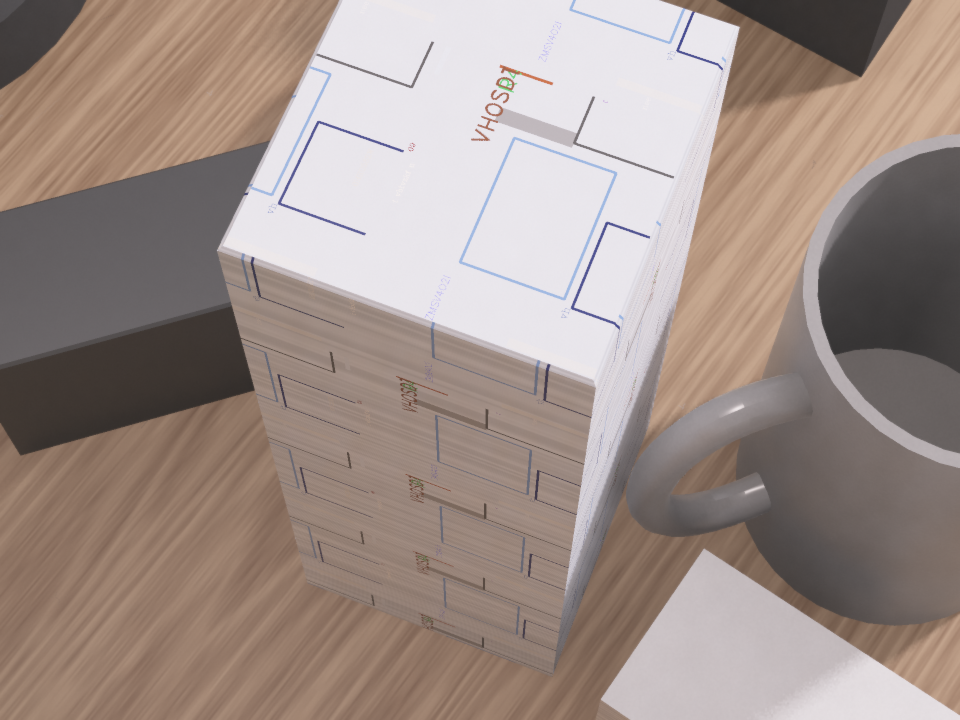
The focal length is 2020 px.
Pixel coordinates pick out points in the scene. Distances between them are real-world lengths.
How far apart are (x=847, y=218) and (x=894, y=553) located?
0.08 m

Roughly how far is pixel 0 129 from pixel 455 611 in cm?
19.2

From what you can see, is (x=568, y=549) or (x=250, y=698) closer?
(x=568, y=549)

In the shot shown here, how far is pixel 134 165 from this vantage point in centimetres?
54.8

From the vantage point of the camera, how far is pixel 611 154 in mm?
331

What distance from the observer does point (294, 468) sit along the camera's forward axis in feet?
1.37

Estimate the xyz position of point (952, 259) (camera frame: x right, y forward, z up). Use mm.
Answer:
(111, 472, 24)

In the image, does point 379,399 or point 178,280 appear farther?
point 178,280

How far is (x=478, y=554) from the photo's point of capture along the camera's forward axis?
42.3 cm

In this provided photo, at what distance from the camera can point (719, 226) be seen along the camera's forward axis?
1.776ft

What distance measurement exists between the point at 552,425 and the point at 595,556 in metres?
0.16

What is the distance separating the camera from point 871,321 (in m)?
0.51

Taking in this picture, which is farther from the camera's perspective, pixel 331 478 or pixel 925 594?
pixel 925 594

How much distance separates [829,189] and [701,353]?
0.06m

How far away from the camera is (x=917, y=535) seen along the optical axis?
0.43 meters

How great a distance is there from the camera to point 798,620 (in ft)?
1.48

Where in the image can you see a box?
(472, 294)

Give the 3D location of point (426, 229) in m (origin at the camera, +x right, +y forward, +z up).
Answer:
(-0.009, 0.326, 0.021)
